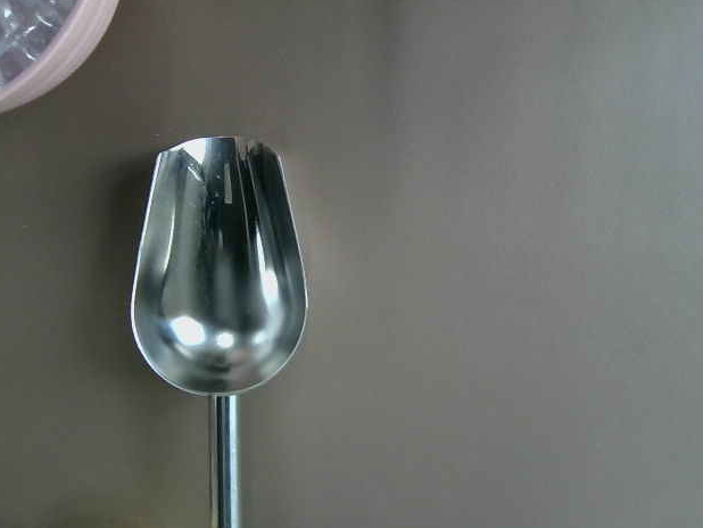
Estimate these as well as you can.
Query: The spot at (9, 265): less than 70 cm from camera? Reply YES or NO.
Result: YES
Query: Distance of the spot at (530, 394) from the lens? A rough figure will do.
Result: 35 cm
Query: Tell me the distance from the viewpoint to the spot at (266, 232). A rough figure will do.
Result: 30 cm
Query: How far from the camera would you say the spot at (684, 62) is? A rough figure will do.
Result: 32 cm
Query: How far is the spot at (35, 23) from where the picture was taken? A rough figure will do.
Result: 25 cm
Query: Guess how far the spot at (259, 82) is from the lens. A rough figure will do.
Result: 31 cm
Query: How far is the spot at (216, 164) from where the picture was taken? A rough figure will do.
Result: 31 cm
